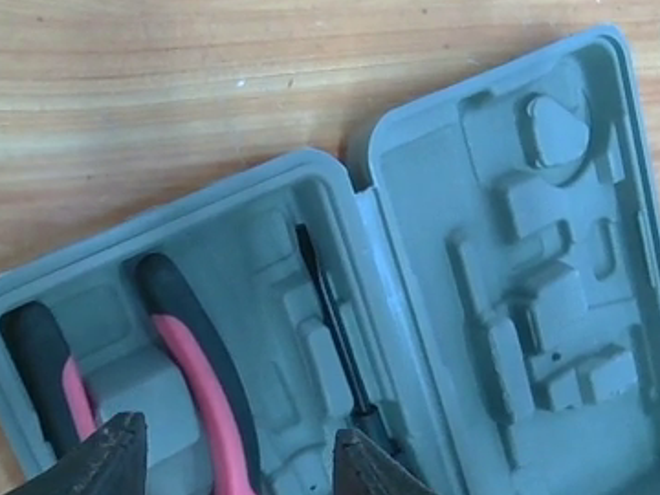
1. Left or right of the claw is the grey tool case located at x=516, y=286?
Going by the photo, right.
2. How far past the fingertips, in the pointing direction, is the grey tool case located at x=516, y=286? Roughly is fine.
It's 4 inches.
